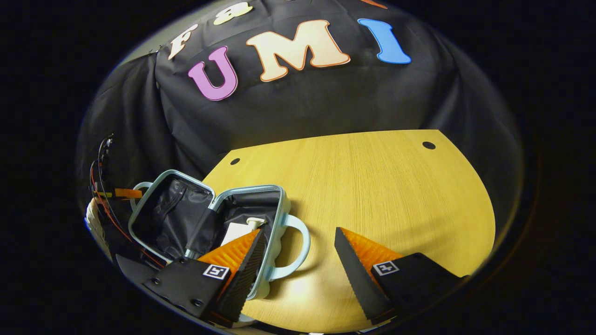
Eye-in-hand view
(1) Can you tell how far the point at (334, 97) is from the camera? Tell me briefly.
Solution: In this image, the depth of the point at (334, 97) is roughly 53.9cm.
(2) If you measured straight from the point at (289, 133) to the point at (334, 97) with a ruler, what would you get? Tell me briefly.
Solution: The distance separating the point at (289, 133) and the point at (334, 97) is roughly 28.9cm.
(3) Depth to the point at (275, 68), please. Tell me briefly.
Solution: From where the picture was taken, the point at (275, 68) is about 47.6cm away.
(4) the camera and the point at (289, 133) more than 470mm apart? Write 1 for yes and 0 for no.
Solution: 1
